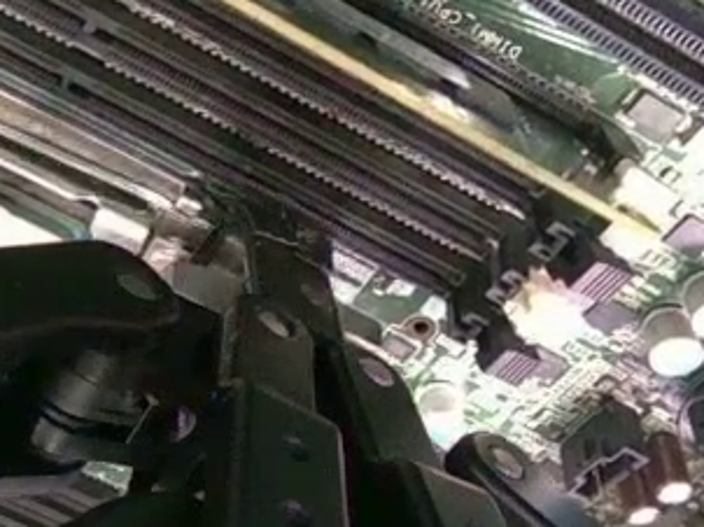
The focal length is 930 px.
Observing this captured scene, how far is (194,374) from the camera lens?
0.111 m

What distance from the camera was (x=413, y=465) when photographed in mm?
102

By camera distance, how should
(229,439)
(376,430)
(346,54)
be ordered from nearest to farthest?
(229,439) → (376,430) → (346,54)

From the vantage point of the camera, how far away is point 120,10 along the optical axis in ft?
0.434

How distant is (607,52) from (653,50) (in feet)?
0.038

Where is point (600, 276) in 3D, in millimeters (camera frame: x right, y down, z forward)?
(34, 2, 136)

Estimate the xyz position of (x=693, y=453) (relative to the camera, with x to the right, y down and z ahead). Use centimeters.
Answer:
(6.2, 3.5, 17.9)

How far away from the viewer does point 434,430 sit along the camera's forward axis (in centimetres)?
17.1

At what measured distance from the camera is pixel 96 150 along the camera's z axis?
0.147 m

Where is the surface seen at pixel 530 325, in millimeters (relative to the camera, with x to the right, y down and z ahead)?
(26, 9, 144)

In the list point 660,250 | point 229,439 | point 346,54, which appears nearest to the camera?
point 229,439

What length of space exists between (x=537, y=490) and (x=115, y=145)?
82mm

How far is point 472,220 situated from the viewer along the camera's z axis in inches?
5.86

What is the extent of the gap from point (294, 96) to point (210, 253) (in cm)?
2.9

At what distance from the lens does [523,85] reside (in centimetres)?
13.9

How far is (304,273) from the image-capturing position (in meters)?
0.141

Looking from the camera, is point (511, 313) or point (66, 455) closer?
point (66, 455)

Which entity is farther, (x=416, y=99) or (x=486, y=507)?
(x=416, y=99)

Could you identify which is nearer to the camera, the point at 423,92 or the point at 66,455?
the point at 66,455

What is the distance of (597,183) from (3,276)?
0.081 meters

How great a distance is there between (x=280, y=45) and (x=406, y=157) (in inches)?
1.02

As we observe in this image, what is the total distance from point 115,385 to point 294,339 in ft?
0.081

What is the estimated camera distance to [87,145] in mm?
146
